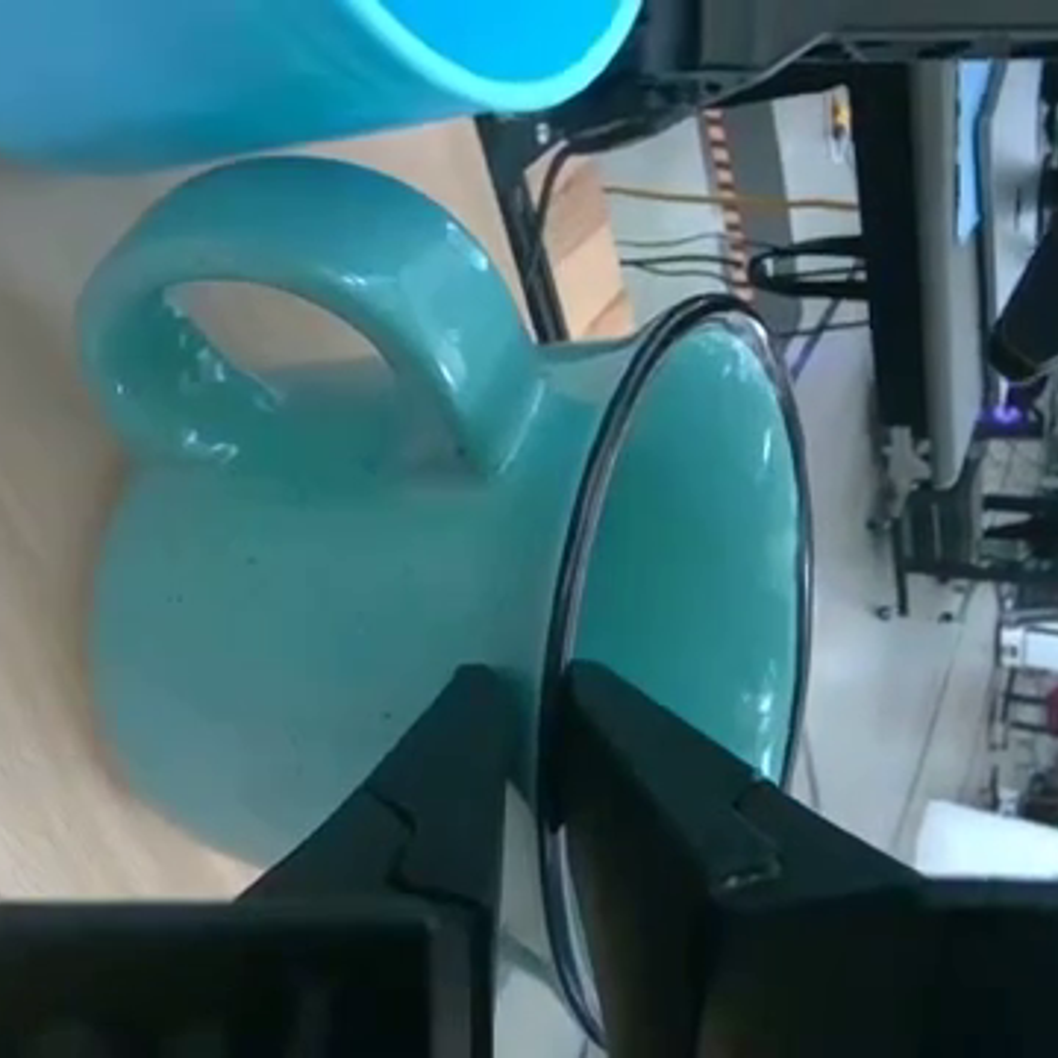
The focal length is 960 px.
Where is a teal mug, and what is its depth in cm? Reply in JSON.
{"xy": [342, 527], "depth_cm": 13.6}
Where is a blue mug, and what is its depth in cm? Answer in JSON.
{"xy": [86, 83], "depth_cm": 11.3}
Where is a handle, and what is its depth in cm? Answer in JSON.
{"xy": [301, 224], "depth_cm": 11.3}
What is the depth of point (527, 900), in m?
0.101
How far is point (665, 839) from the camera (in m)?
0.071
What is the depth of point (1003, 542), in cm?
424.0
